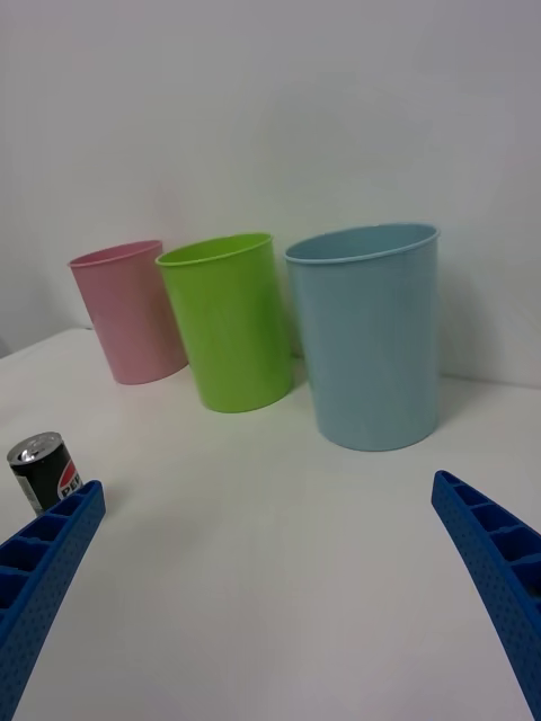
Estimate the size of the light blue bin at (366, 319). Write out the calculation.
Real size ≈ 26.5 cm
Edges: (360, 227), (387, 449)
Size in pixels = √((387 − 360)² + (449 − 227)²) = 224 px
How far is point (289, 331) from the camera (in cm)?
74.8
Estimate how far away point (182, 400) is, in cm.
70.0
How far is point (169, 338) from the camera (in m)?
0.782
